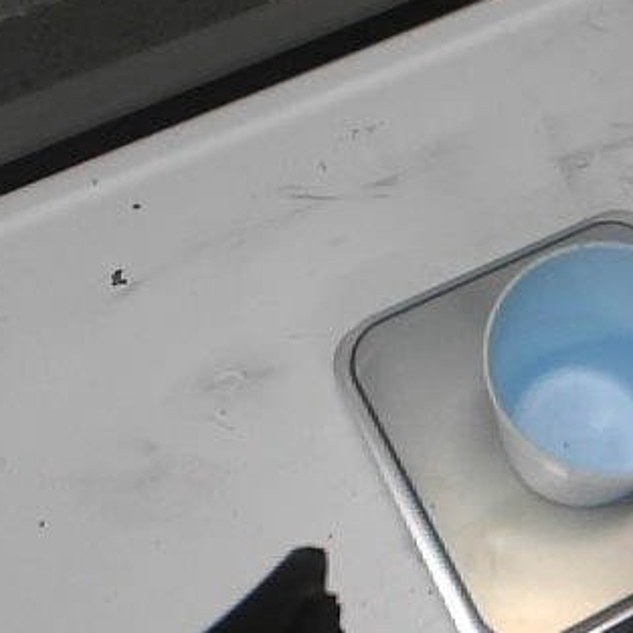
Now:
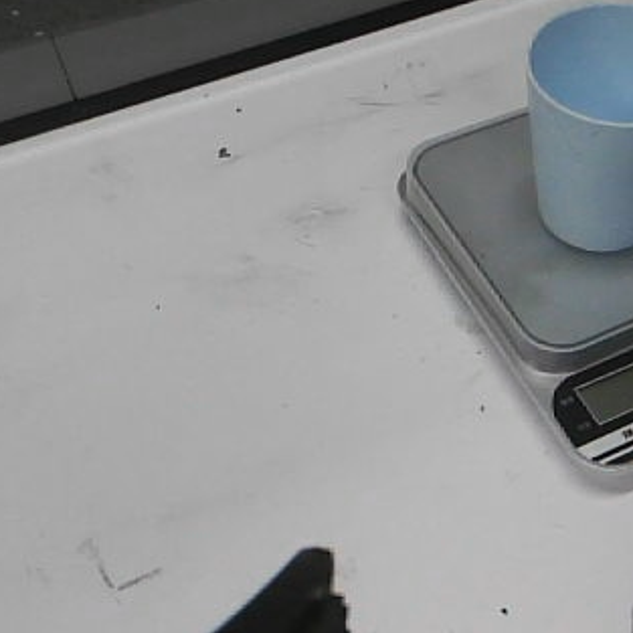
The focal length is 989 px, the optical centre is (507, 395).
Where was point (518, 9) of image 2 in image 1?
[495, 34]
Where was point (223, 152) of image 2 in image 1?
[117, 277]
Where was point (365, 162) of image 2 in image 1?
[296, 292]
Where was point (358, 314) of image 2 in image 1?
[285, 535]
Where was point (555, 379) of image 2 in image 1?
out of view
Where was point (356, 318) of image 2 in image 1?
[283, 542]
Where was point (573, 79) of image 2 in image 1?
[549, 311]
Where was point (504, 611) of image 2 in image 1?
out of view
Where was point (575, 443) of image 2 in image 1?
out of view
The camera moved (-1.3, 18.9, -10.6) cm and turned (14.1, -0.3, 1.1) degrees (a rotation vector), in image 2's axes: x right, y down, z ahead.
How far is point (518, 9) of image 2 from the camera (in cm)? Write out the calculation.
Same point in image 1: (495, 34)
Lens distortion: small
Without the rotation = (495, 34) rotated by (-14.1, 0.3, -1.1) degrees = (496, 292)
Parallax in y = 292 - 9 = 283 px
Pixels from centre = 292 - 395 = -103 px
Depth = (focal length * move down - pixels from centre * move ahead) / parallax = (989 * 18.9 - (-103) * (-10.6)) / 283 = (18692.1 - 1091.8) / 283 = 17600.3 / 283 = 62.2 cm
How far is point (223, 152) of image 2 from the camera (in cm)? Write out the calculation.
Same point in image 1: (117, 277)
Lens distortion: small
Without the rotation = (117, 277) rotated by (-14.1, 0.3, -1.1) degrees = (122, 529)
Parallax in y = 529 - 152 = 377 px
Pixels from centre = 529 - 395 = 134 px
Depth = (focal length * move down - pixels from centre * move ahead) / parallax = (989 * 18.9 - 134 * (-10.6)) / 377 = (18692.1 - (-1420.4)) / 377 = 20112.5 / 377 = 53.3 cm
